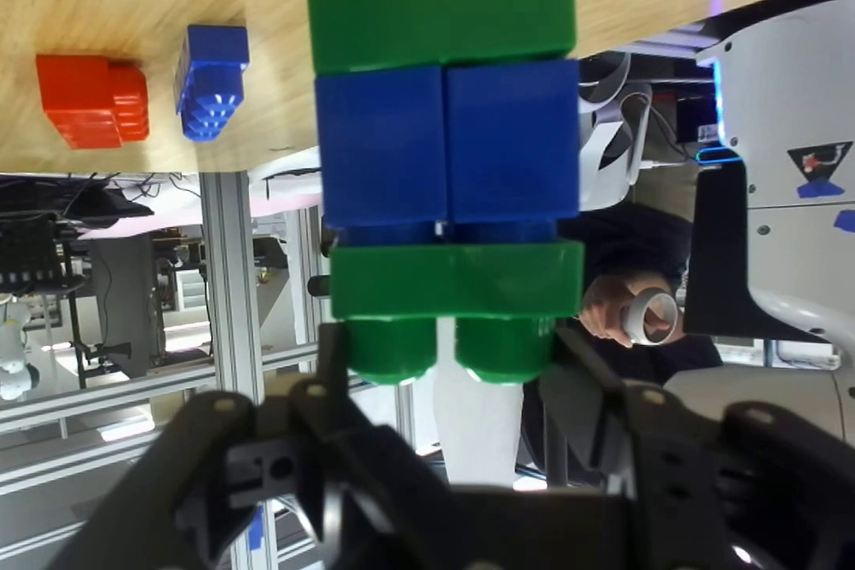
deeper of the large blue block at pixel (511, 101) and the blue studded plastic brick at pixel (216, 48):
The blue studded plastic brick
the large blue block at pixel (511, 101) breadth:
3 cm
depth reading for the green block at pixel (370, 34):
14 cm
